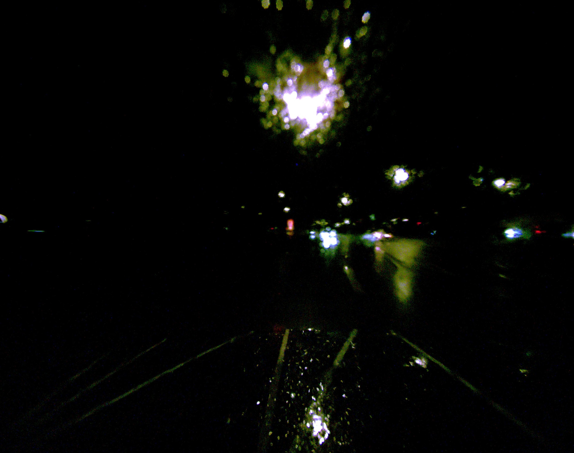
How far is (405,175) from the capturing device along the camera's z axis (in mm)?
33539

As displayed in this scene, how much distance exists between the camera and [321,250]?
1475 centimetres

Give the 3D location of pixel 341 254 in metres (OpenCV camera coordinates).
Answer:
(3.35, 1.59, 12.65)

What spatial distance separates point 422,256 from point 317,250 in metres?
6.24

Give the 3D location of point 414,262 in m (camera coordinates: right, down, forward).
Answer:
(5.82, 1.56, 9.32)

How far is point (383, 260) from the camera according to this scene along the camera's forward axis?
10.1 metres

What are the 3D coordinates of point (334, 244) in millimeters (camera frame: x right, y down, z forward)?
(4868, 1586, 20971)

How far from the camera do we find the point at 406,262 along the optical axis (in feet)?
30.2

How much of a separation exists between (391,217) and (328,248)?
83.3 feet

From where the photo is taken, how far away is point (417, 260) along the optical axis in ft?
32.2

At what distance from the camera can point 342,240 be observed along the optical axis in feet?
86.0

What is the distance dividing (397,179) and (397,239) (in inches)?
530

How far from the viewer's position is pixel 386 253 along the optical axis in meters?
12.7

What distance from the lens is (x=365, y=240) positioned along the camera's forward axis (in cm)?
2564

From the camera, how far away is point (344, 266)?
8466mm
